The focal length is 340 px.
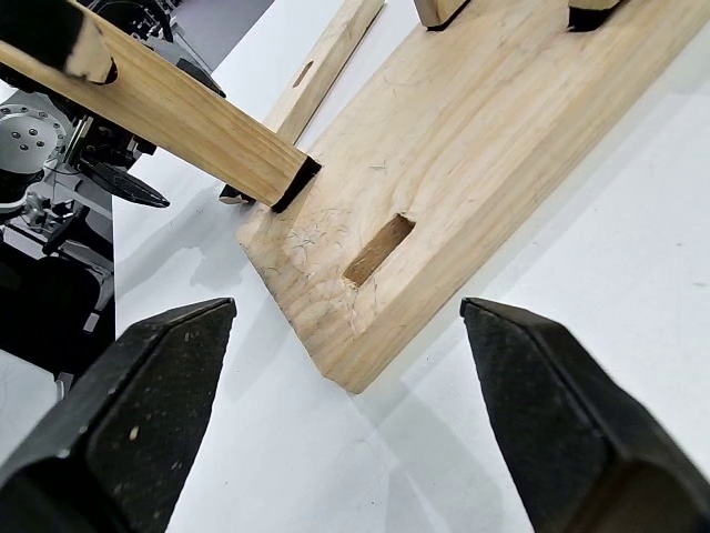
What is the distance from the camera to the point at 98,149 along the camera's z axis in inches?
9.52

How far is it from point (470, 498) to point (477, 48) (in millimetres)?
193

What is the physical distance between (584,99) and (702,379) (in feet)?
0.324

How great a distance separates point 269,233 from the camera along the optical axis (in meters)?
0.197

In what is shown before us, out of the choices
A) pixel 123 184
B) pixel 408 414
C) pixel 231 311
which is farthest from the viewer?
pixel 123 184

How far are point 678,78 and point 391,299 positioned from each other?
0.140 meters

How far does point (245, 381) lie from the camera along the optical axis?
0.610ft

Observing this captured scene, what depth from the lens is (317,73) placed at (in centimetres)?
28.2

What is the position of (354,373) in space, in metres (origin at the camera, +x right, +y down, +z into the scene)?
(0.001, 0.034, 0.134)

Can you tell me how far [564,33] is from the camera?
0.450 ft

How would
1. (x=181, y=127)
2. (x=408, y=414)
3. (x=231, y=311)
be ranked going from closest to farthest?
(x=231, y=311) < (x=408, y=414) < (x=181, y=127)

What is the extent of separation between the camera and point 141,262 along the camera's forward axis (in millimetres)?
364

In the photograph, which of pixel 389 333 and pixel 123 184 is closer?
pixel 389 333

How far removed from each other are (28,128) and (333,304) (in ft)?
1.034

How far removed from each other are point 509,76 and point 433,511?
0.559 feet

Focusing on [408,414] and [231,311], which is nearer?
[231,311]

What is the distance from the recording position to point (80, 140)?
0.234 metres

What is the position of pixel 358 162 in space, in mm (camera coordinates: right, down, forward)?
(4, -67, 179)

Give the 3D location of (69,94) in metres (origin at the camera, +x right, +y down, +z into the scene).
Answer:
(-0.124, -0.085, 0.147)

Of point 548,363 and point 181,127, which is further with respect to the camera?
point 181,127

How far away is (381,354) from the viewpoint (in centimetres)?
13.6

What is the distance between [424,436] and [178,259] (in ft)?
0.932

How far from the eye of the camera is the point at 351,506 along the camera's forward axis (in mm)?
122
